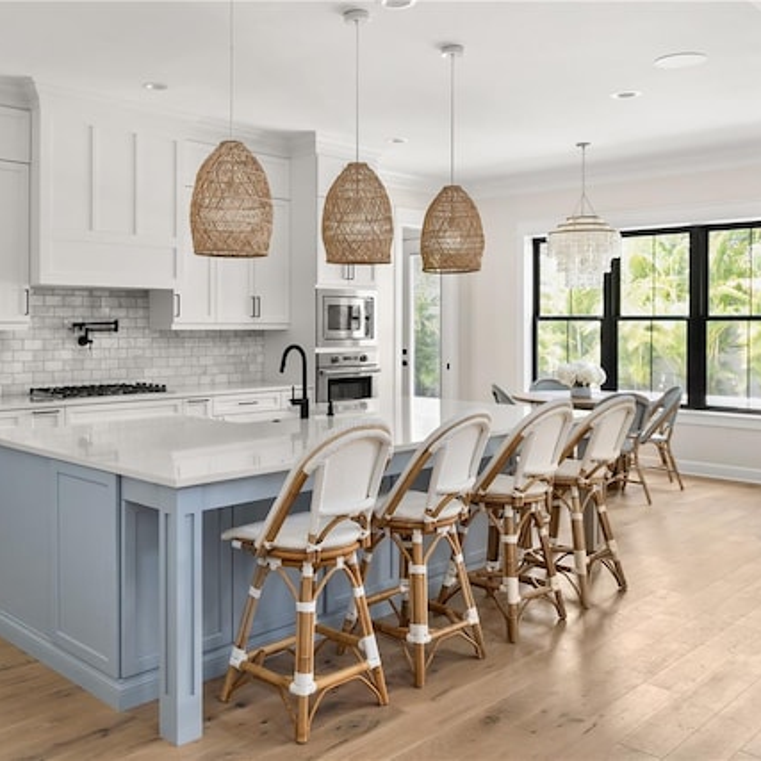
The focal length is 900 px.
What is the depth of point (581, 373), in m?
6.605
